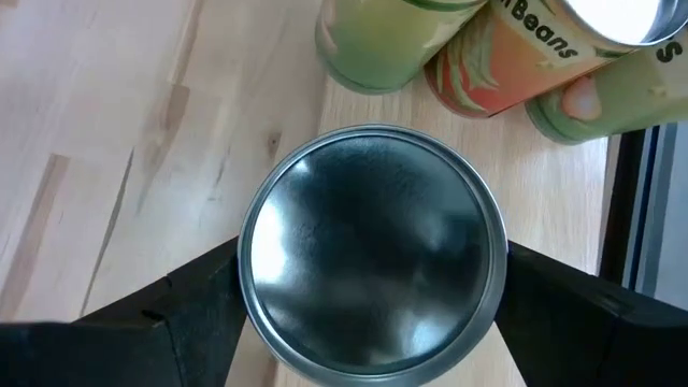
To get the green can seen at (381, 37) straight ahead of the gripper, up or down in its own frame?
up

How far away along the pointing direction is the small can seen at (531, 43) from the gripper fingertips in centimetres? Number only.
5.4

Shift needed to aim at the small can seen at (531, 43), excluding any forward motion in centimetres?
6.6 right, 6.4 up

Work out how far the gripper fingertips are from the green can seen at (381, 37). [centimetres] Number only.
9.2

